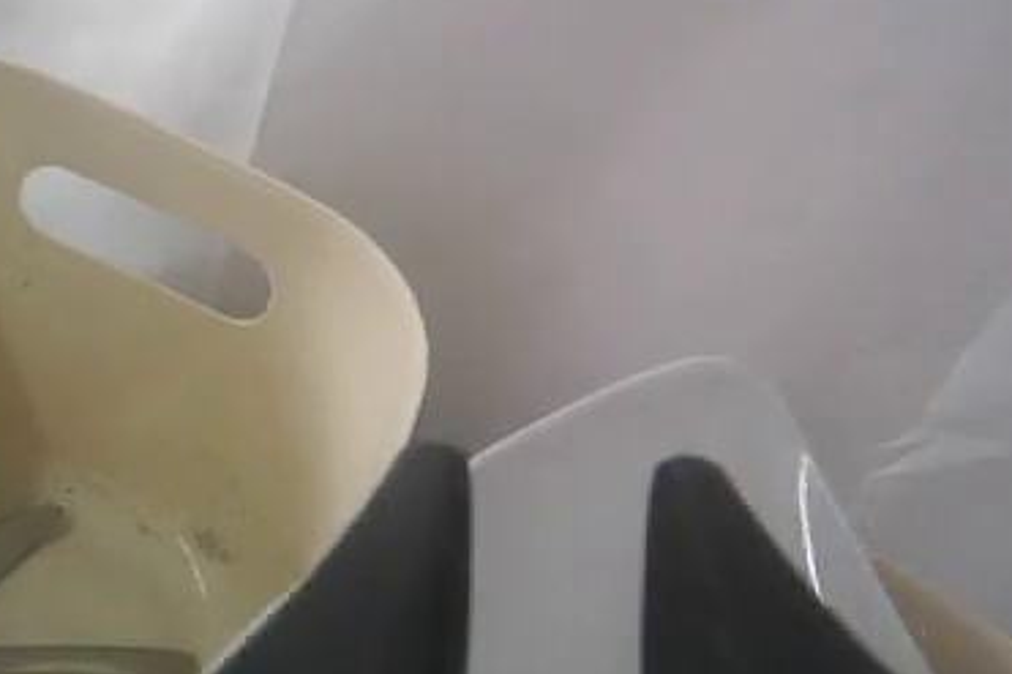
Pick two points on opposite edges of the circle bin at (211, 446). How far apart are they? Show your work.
Actual size ≈ 15.5 cm
Edges: (41, 639), (71, 91)
Apparent size = √((71 - 41)² + (639 - 91)²) = 549 px
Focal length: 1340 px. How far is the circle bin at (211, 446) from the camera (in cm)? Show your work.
Depth = focal length · actual size / apparent size = 1340 · 15.5 / 549 = 37.8 cm
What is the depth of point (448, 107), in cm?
43.3
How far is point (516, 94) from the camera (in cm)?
42.3
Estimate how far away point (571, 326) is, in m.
0.47
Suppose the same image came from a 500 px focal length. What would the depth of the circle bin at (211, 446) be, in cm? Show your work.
Depth = focal length · actual size / apparent size = 500 · 15.5 / 549 = 14.1 cm
